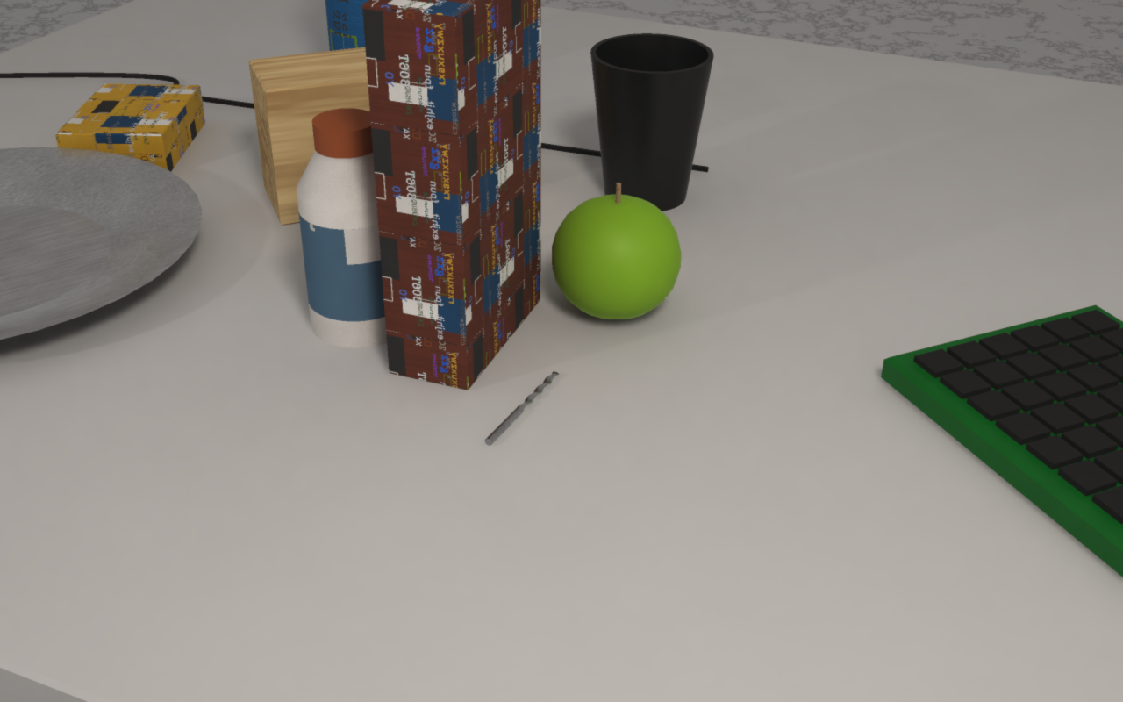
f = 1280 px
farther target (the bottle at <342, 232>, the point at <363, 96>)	the point at <363, 96>
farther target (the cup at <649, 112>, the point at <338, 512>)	the cup at <649, 112>
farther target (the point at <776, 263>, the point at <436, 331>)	the point at <776, 263>
